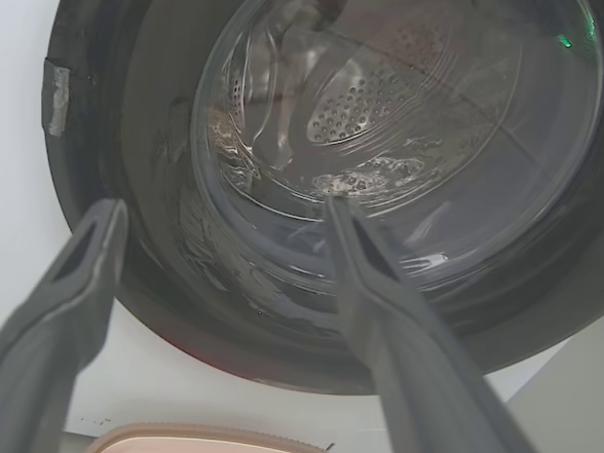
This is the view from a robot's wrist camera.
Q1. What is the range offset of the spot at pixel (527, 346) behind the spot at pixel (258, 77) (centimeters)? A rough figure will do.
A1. I'd say 12 centimetres.

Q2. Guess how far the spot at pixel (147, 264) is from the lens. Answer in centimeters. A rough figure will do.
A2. 40 centimetres from the camera.

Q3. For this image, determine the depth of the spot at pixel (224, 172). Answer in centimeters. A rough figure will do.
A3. It's roughly 41 centimetres from the lens.

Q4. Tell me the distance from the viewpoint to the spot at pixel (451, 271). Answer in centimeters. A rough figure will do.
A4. About 48 centimetres from the camera.

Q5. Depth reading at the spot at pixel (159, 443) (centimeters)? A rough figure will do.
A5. 50 centimetres from the camera.

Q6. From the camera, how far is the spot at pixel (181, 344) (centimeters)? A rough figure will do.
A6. 45 centimetres or so.

